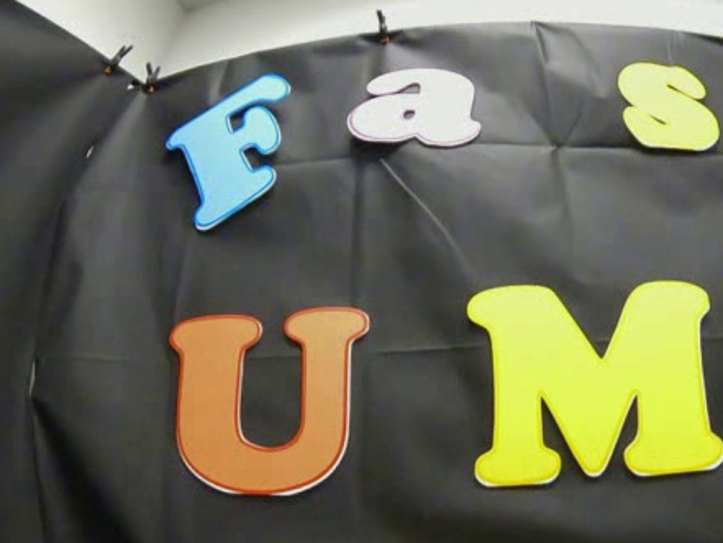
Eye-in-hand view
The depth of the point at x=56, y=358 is 79 centimetres.
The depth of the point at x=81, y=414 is 75 centimetres.
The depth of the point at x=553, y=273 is 69 centimetres.
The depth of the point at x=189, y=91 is 102 centimetres.
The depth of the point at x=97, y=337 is 80 centimetres.
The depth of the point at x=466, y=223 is 74 centimetres.
